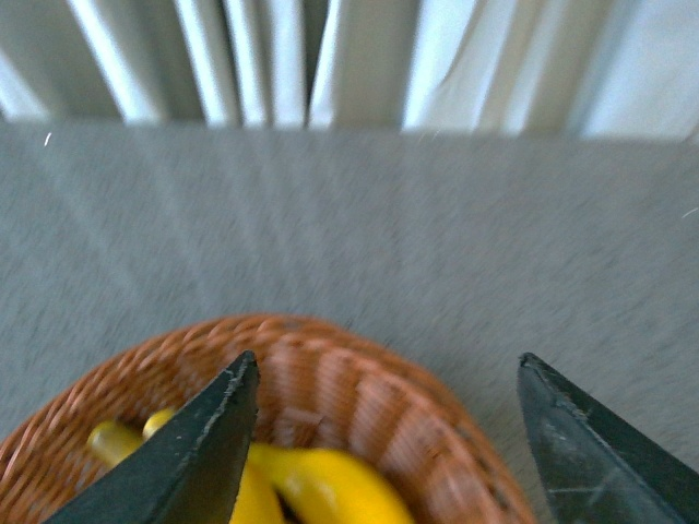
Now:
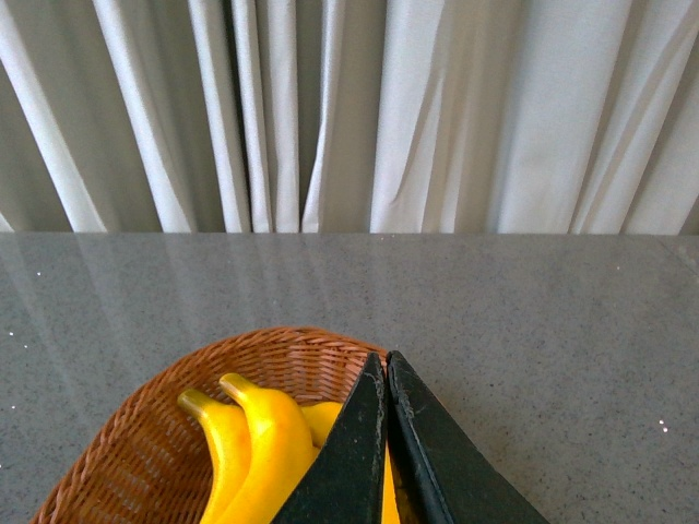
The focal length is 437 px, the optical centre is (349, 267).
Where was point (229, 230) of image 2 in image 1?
[210, 121]
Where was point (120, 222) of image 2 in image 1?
[69, 102]
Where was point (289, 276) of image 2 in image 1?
[289, 195]
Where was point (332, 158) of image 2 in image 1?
[353, 13]
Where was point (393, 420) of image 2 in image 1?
on the gripper
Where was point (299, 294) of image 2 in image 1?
[301, 224]
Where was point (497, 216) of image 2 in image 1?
[588, 108]
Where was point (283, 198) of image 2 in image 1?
[282, 74]
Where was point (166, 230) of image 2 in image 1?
[127, 118]
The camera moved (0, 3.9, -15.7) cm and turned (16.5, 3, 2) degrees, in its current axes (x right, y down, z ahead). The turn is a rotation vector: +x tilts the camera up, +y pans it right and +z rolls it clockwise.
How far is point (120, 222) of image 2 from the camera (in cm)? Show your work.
Match in image 1: (69, 102)
Lens distortion: small
Corrected for the turn = (69, 102) rotated by (-16.5, -3, -2) degrees = (51, 242)
Parallax in x = 51 - 120 = -69 px
Pixels from centre = 51 - 349 = -298 px
Depth = (focal length × move right - pixels from centre × move ahead) / parallax = (437 × 0 - (-298) × (-15.7)) / (-69) = (0 - 4678.6) / (-69) = -4678.6 / (-69) = 67.8 cm
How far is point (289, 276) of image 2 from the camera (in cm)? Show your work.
Match in image 1: (289, 195)
Lens distortion: small
Corrected for the turn = (289, 195) rotated by (-16.5, -3, -2) degrees = (265, 324)
Parallax in y = 324 - 276 = 48 px
Pixels from centre = 324 - 267 = 57 px
Depth = (focal length × move down - pixels from centre × move ahead) / parallax = (437 × 3.9 - 57 × (-15.7)) / 48 = (1704.3 - (-894.9)) / 48 = 2599.2 / 48 = 54.1 cm
